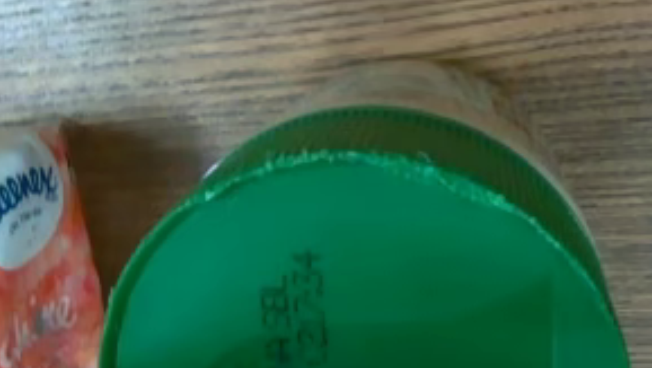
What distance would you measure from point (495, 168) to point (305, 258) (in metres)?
0.025

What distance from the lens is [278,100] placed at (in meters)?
0.167

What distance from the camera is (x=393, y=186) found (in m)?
0.079

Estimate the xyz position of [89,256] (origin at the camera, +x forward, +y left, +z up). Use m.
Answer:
(0.181, 0.057, -0.017)

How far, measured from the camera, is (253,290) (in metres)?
0.086

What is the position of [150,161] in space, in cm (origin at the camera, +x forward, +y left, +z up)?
(17.7, 4.1, 0.5)

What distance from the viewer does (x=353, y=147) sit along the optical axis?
0.081 metres

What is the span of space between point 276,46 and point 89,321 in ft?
0.261

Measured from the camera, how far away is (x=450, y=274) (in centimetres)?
8.2

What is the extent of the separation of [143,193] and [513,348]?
0.385 ft

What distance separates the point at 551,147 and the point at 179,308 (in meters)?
0.098

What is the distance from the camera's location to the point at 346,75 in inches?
5.97

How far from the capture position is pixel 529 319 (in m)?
0.082

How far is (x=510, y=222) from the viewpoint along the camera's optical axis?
79mm

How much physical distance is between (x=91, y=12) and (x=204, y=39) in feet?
0.089

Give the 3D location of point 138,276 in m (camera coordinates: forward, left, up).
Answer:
(0.088, 0.022, -0.011)

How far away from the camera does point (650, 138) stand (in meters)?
0.153
